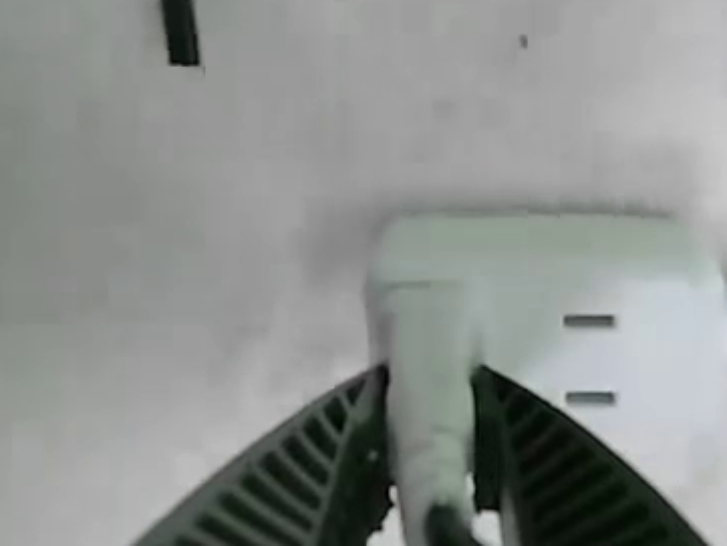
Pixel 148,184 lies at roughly 15.5 centimeters from the camera.
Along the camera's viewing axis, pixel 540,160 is 14.0 centimeters out.
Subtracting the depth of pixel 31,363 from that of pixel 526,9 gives -4.8 centimeters.
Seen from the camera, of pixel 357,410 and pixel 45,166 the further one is pixel 45,166.
